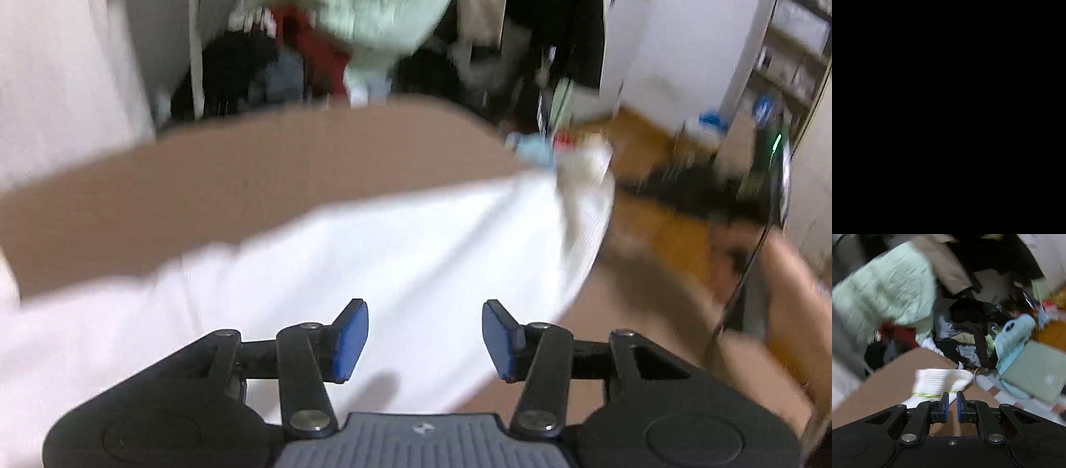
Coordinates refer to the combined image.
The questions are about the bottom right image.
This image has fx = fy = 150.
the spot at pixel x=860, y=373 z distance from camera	0.759 m
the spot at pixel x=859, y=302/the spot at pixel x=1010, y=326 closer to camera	the spot at pixel x=859, y=302
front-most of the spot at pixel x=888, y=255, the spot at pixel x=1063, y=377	the spot at pixel x=888, y=255
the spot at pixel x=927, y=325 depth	0.772 m
